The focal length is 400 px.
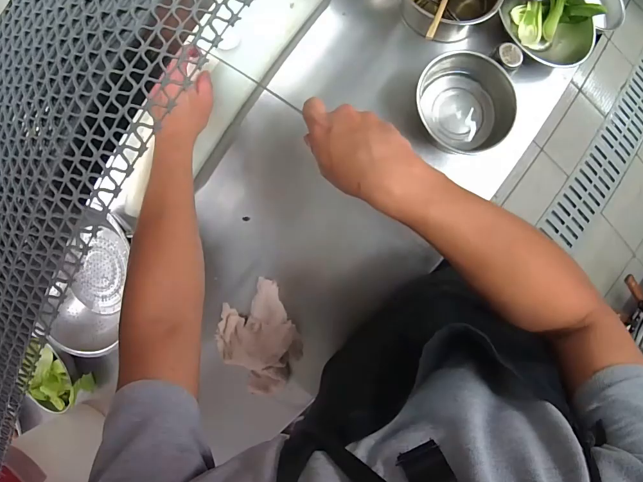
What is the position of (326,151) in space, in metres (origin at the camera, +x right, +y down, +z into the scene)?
(0.004, -0.077, 0.336)

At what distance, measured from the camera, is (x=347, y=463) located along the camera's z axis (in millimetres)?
218

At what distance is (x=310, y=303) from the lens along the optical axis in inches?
22.14

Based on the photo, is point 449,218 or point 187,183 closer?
point 449,218

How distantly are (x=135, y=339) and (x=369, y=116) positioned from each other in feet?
0.950

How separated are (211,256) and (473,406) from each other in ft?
1.447

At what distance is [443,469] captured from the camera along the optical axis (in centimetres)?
18.5

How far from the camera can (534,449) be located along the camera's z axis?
0.609ft

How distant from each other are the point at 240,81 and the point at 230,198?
0.551 feet

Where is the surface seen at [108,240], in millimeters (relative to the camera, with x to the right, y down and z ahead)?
(-326, 0, 547)

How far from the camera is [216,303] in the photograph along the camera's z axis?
22.70 inches

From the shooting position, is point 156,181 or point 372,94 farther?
point 372,94

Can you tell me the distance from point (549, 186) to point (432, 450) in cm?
134.4

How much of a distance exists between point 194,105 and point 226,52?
115 mm

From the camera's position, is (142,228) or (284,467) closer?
(284,467)

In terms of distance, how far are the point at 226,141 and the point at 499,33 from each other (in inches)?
17.03

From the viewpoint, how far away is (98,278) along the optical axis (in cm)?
55.2

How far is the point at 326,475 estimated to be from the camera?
20.8 centimetres

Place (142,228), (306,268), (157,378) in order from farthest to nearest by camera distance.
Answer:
(306,268) > (142,228) > (157,378)

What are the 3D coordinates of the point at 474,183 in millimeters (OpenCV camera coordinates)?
(214, -79, 519)

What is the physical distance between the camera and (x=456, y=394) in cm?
25.5

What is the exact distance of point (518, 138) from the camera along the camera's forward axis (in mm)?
502

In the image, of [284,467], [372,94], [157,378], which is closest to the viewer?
[284,467]
